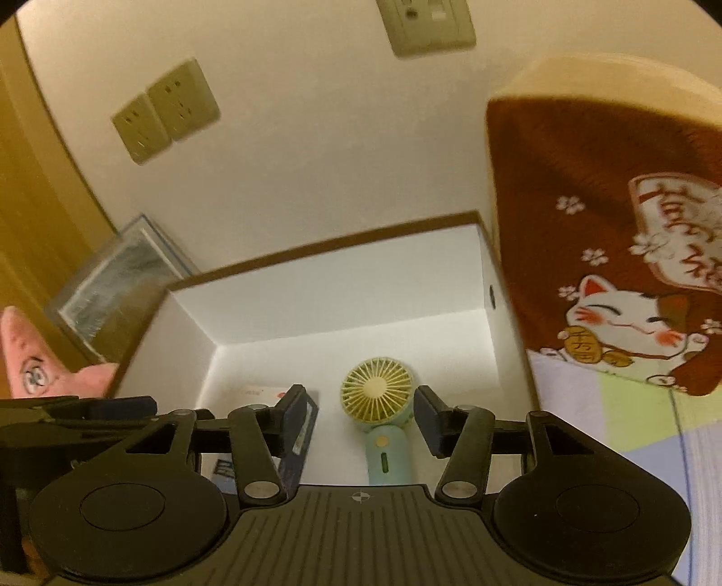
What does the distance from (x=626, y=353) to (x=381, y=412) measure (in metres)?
0.21

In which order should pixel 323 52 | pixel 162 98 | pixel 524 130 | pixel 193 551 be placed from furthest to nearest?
pixel 162 98
pixel 323 52
pixel 524 130
pixel 193 551

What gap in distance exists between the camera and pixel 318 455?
27.7cm

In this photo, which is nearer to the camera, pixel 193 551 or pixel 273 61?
pixel 193 551

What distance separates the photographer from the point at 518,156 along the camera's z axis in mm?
169

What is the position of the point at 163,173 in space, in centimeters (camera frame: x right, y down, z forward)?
(-28.3, -19.8, 39.4)

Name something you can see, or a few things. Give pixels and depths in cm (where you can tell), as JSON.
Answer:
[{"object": "carton", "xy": [339, 288], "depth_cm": 32.9}, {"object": "fan", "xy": [377, 398], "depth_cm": 26.5}, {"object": "medicine box", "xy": [261, 390]}]

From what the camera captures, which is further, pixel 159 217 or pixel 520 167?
pixel 159 217

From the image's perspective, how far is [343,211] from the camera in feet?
1.37

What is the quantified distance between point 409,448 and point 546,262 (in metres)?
0.18

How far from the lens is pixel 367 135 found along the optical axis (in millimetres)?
340

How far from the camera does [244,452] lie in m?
0.07

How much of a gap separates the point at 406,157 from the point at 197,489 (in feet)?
1.23

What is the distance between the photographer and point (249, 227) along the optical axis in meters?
0.45

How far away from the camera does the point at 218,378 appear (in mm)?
386

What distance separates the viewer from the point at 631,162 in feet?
0.41

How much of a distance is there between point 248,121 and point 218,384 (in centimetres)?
31.9

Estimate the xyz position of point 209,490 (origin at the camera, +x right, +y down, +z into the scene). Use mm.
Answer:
(-29, 34, 53)
